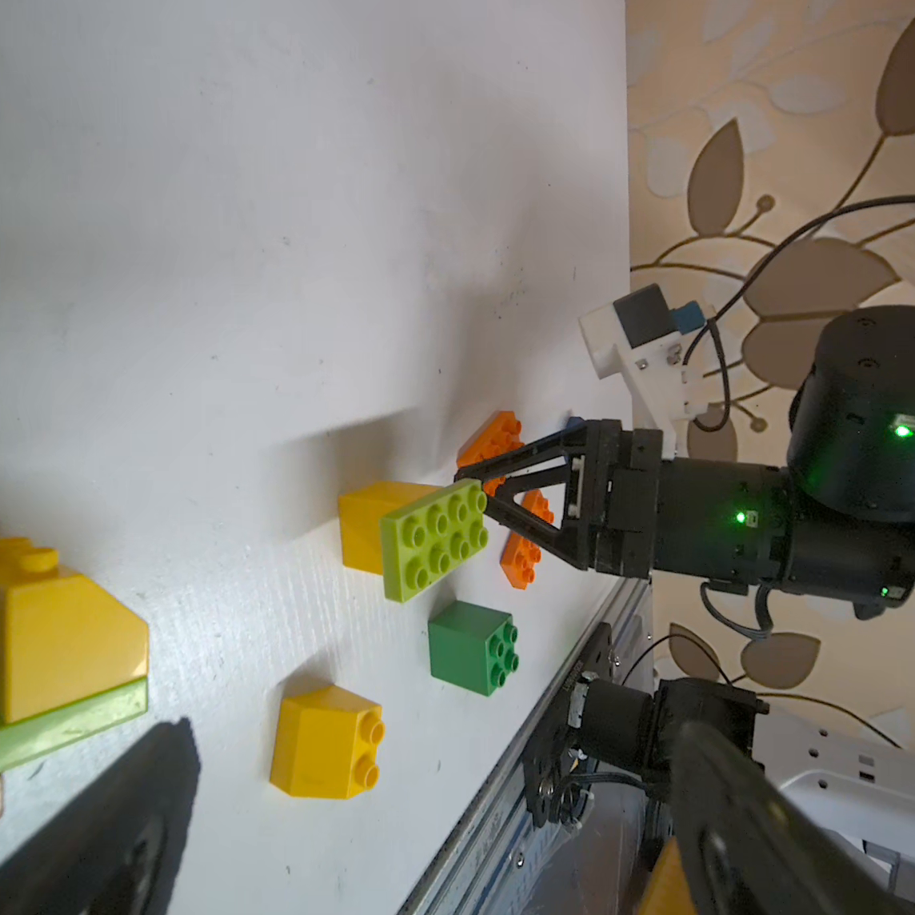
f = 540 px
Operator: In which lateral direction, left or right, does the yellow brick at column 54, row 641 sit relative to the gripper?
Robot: Left
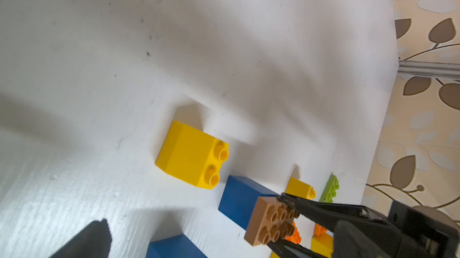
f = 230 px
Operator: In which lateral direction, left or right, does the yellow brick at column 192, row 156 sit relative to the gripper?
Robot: Left
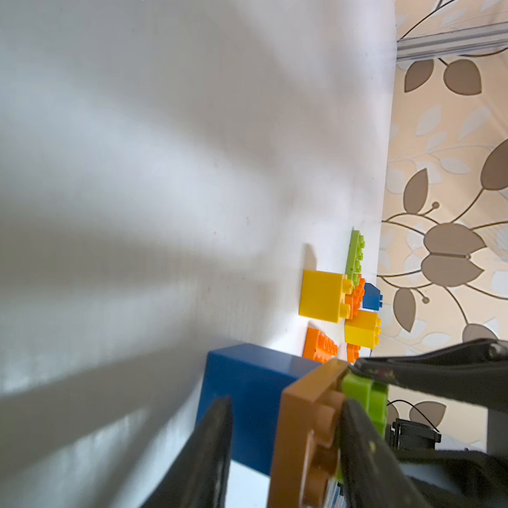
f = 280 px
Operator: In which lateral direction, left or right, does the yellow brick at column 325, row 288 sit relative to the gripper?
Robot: Right
